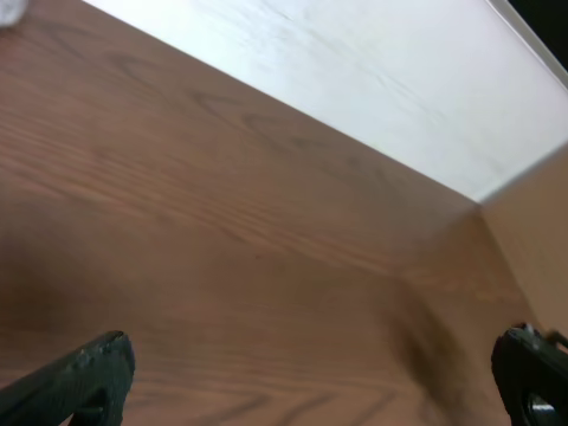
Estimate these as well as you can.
**how far away is the spot at pixel column 333, row 152 from the camera in this shot**
29.5 in

**how far away is the spot at pixel column 555, row 165 from the camera in this shot**
38.0 in

**how far away is the spot at pixel column 231, row 123 from the camera in this shot**
23.9 in

**how far away is the spot at pixel column 509, row 376 from the camera in this shot**
3.3 in

**how far away is the spot at pixel column 340, row 278 from the camera in this shot**
21.6 in

